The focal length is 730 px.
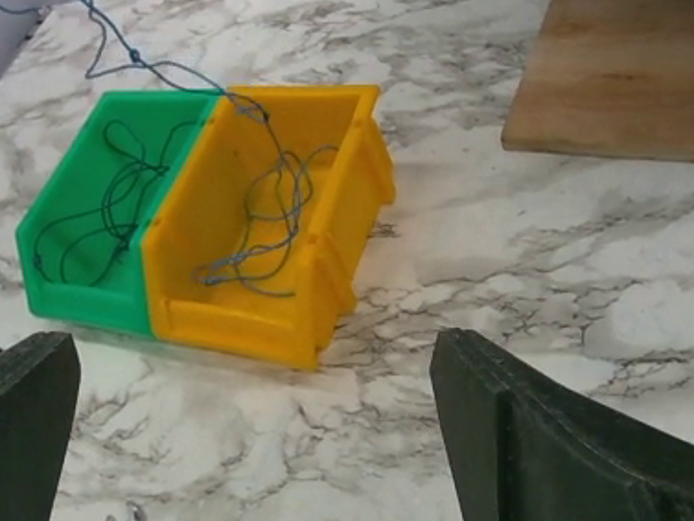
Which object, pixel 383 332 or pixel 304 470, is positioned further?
pixel 383 332

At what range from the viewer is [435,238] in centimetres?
48.2

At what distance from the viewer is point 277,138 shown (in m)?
0.529

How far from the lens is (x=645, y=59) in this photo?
0.495 m

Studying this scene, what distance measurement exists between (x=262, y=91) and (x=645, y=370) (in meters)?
0.296

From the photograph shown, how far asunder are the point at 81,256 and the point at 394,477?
11.76 inches

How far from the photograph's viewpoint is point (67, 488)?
457 millimetres

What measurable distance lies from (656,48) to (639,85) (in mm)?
34

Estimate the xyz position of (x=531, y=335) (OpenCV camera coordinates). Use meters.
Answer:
(0.103, 0.043, 0.420)

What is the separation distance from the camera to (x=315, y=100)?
481 mm

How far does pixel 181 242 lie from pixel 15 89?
0.457 m

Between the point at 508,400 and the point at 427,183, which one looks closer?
the point at 508,400

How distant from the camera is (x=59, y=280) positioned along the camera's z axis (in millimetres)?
527

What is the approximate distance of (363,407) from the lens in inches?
16.78

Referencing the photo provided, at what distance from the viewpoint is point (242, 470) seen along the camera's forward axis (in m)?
0.427

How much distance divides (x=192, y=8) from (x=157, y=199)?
1.222 feet

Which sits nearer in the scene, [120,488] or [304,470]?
[304,470]

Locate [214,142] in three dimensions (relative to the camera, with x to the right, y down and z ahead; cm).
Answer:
(-9.2, -8.1, 49.3)

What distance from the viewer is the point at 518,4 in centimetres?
58.9

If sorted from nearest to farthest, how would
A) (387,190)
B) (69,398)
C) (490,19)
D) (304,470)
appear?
(69,398)
(304,470)
(387,190)
(490,19)

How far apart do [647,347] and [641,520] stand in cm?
35.5

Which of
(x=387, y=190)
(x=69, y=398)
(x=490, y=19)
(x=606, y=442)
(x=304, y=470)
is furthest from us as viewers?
(x=490, y=19)

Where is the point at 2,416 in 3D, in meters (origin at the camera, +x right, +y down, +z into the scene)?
(-0.052, 0.024, 0.105)
